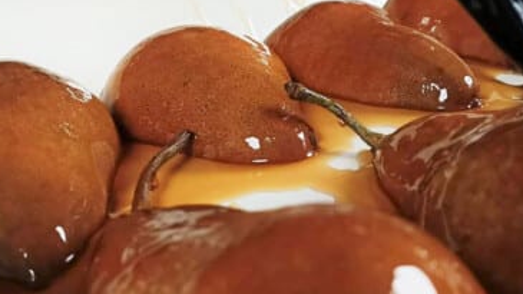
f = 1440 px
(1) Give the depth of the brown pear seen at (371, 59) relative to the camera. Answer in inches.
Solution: Roughly 19.4 inches from the viewpoint.
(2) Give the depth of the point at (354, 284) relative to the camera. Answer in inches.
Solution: Roughly 12.6 inches from the viewpoint.
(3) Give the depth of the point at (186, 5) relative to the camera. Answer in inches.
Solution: Roughly 23.6 inches from the viewpoint.
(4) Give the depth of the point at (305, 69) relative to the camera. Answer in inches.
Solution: Roughly 19.8 inches from the viewpoint.
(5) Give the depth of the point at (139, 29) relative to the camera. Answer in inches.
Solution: Roughly 22.8 inches from the viewpoint.
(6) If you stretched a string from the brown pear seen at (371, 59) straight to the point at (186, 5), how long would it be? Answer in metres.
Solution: I get 0.132 metres.
